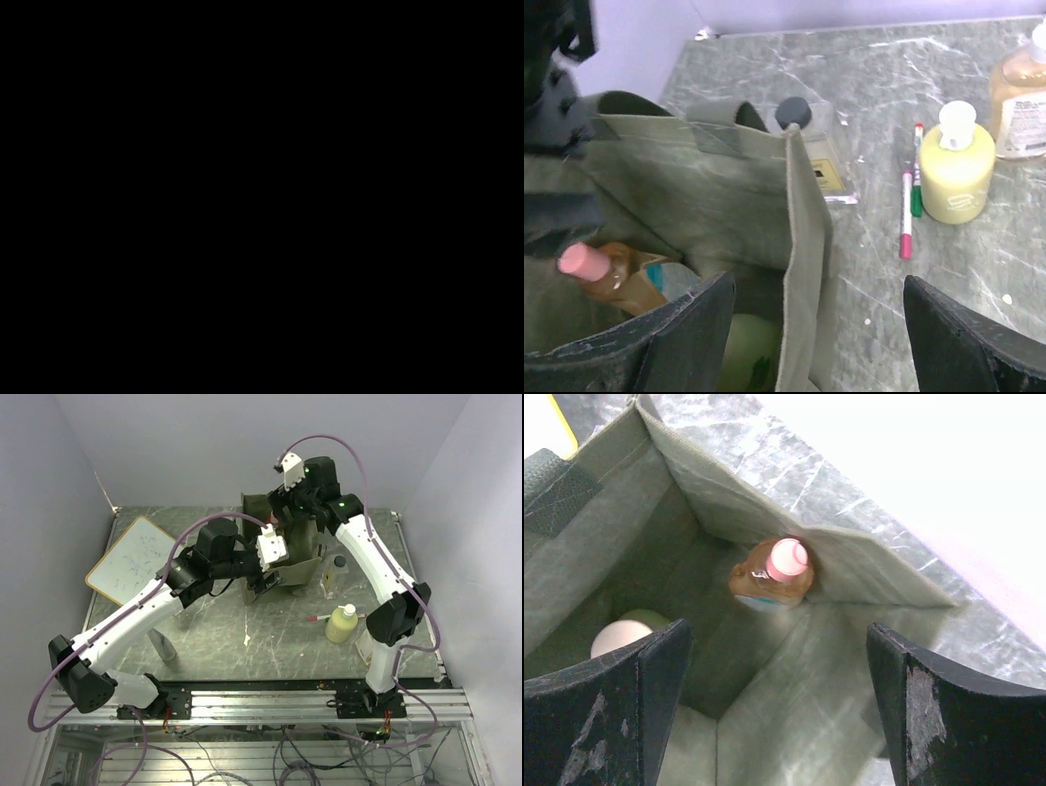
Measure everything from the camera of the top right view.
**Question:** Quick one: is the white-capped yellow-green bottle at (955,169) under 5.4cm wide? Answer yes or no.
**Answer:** no

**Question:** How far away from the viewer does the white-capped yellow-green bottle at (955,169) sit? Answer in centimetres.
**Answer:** Around 36.8cm.

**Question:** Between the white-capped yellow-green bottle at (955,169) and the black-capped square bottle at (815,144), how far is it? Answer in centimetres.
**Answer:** About 14.4cm apart.

